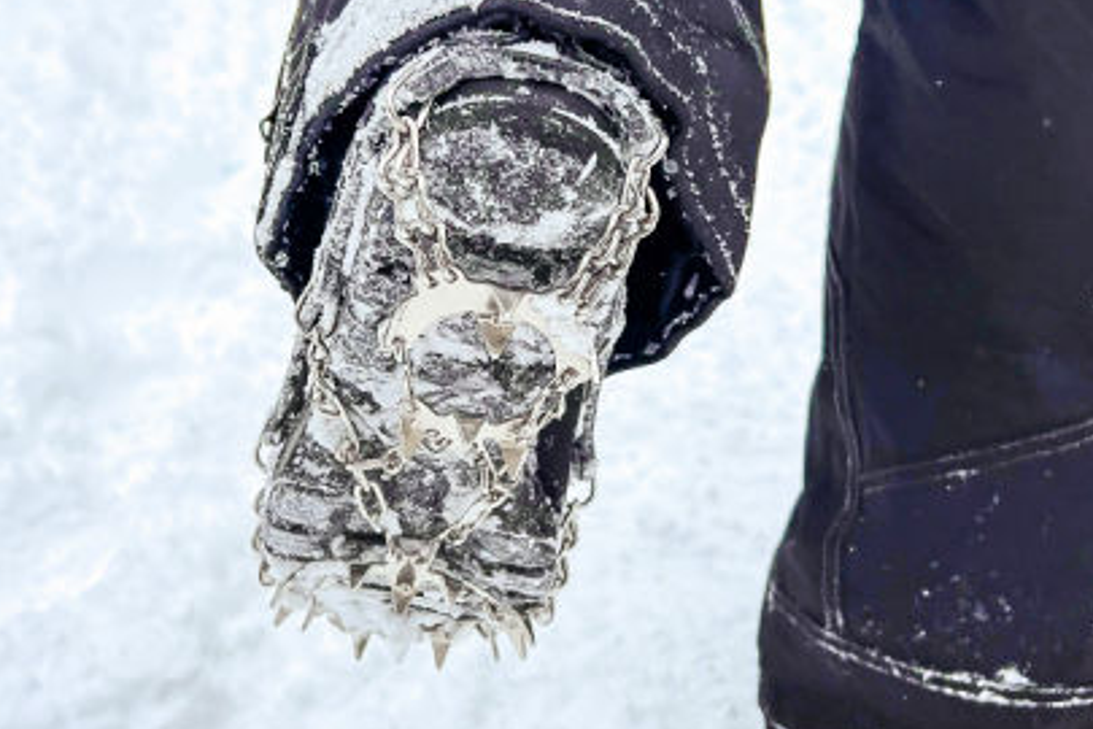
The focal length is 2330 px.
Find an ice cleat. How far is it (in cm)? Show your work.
Pixel: (454, 344)
Edge pixels: (357, 657), (541, 41)
Apparent size = √((541 − 357)² + (657 − 41)²) = 643 px
Actual size ≈ 21.5 cm
Distance from the camera = focal length × actual size / apparent size = 2330 × 21.5 / 643 = 77.9 cm
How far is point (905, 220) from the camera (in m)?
0.92
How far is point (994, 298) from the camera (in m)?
0.90
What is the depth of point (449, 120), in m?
0.73
